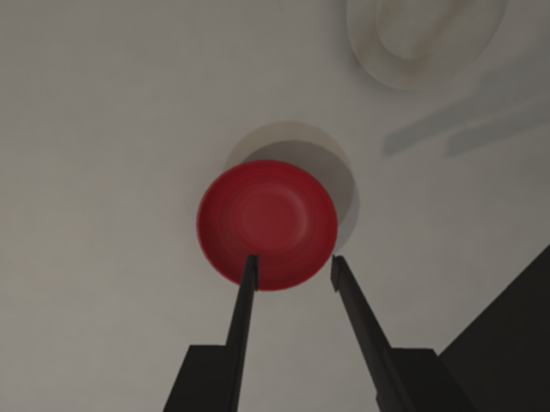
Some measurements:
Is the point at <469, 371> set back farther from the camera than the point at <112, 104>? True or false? True
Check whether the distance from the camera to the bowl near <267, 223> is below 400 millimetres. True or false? True
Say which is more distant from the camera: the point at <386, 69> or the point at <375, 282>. The more distant is the point at <375, 282>.
